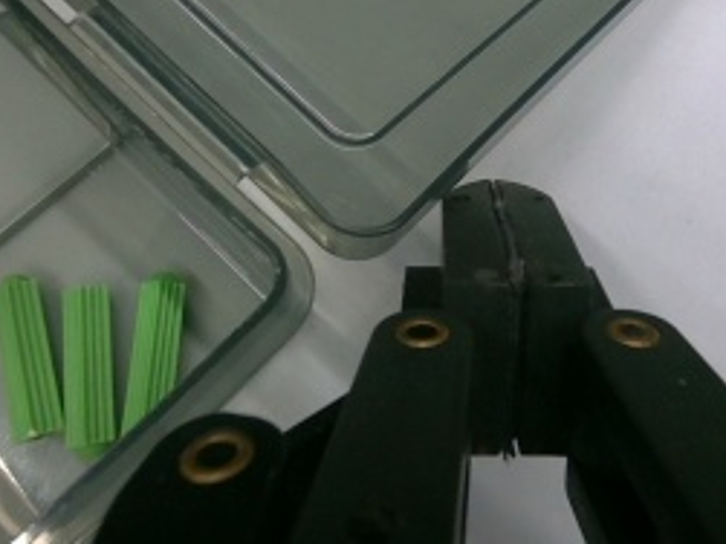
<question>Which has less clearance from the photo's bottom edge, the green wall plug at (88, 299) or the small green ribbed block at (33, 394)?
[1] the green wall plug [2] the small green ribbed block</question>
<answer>2</answer>
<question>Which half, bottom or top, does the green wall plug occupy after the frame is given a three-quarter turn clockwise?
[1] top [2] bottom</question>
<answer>2</answer>
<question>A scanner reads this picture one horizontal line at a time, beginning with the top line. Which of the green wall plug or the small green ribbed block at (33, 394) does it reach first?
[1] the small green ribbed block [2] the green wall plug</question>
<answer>2</answer>
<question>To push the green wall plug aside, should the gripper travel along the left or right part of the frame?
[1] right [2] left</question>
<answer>2</answer>
